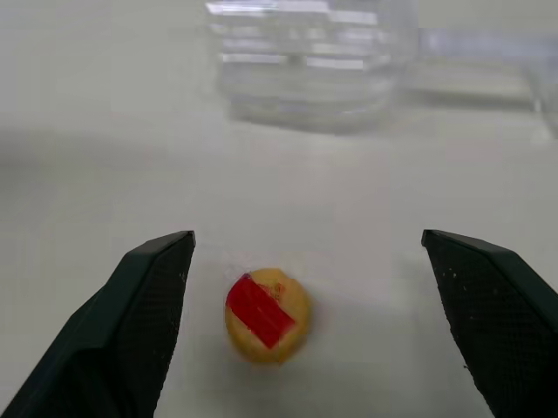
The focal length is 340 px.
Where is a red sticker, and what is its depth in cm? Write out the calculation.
Pixel: (260, 313)
Opposite edges: (234, 286), (282, 335)
Apparent size = √((282 - 234)² + (335 - 286)²) = 69 px
Actual size ≈ 2.1 cm
Depth = focal length × actual size / apparent size = 340 × 2.1 / 69 = 10.3 cm
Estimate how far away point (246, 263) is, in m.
0.116
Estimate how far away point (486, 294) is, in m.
0.073
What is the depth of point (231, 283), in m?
0.111
